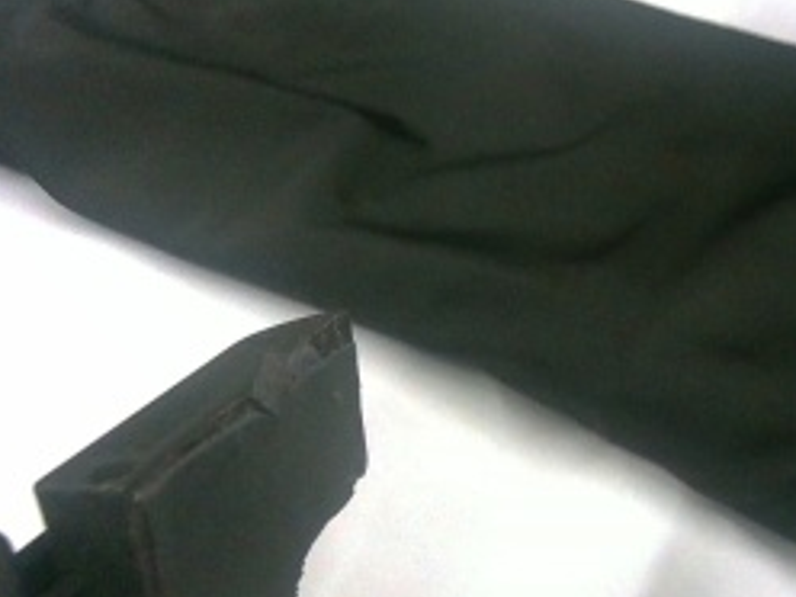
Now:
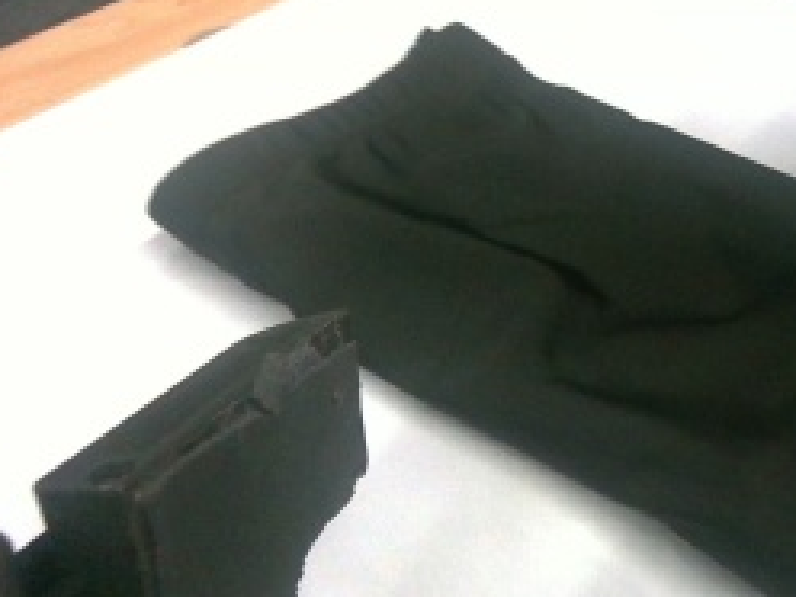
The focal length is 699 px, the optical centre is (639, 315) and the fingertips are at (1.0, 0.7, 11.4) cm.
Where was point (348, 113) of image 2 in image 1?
out of view
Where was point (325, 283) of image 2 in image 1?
[71, 143]
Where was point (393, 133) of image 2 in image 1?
out of view
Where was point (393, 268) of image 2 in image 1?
[161, 122]
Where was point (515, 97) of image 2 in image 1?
out of view
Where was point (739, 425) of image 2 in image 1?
[570, 256]
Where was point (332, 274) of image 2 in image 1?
[79, 132]
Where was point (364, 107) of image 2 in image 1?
out of view
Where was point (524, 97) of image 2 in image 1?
out of view
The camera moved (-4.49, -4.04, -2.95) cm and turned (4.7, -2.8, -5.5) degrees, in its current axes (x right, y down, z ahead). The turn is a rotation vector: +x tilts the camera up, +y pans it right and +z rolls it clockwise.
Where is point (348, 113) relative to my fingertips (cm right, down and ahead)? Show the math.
Same point in image 1: out of view, so can't triangulate
Depth ≈ 30.3 cm
Right of the camera = (x - centre x) · depth / focal length = (348 - 639) · 30.3 / 699 = -12.6 cm
Down from the camera = (y - centre y) · depth / focal length = (113 - 315) · 30.3 / 699 = -8.8 cm
Offset = (right, down, depth) - fingertips = (-12.6, -8.8, 30.3) - (1.0, 0.7, 11.4) = (-13.6, -9.5, 18.9) cm
Is that point where the fingertips would close? no
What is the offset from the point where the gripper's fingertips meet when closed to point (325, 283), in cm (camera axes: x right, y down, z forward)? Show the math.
Same point in image 1: (71, 143)
Lens distortion: small
With the camera's turn undone = (71, 143) rotated by (-4.7, 2.8, 5.5) degrees = (151, 159)
Disparity in x = 151 - 325 = -174 px
Pixels from centre = 151 - 639 = -488 px
Depth = (focal length · move right - pixels from centre · move ahead) / disparity = (699 · (-4.49) - (-488) · (-2.95)) / (-174) = (-3138.51 - 1439.6) / (-174) = -4578.11 / (-174) = 26.3 cm
Right of the camera = (x - centre x) · depth / focal length = (325 - 639) · 26.3 / 699 = -11.8 cm
Down from the camera = (y - centre y) · depth / focal length = (283 - 315) · 26.3 / 699 = -1.2 cm
Offset = (right, down, depth) - fingertips = (-11.8, -1.2, 26.3) - (1.0, 0.7, 11.4) = (-12.8, -1.9, 14.9) cm
Is that point where the fingertips would close? no
